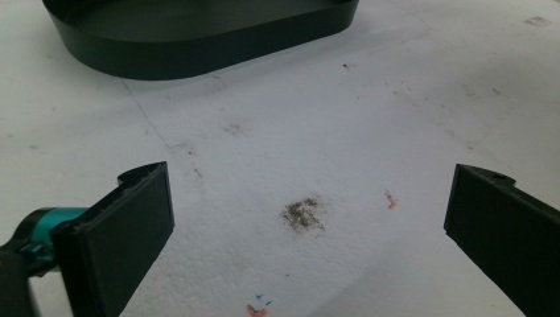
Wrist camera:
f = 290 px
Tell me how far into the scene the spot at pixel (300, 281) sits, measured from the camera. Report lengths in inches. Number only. 5.3
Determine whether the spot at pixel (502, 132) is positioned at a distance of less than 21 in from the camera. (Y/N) Y
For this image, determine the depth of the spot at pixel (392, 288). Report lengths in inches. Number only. 5.5
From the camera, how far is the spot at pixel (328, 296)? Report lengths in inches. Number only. 5.2
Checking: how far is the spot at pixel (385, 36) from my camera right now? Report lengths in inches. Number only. 12.1
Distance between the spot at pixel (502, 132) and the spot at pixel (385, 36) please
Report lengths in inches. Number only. 5.9
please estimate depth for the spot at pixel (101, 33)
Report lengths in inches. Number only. 9.2
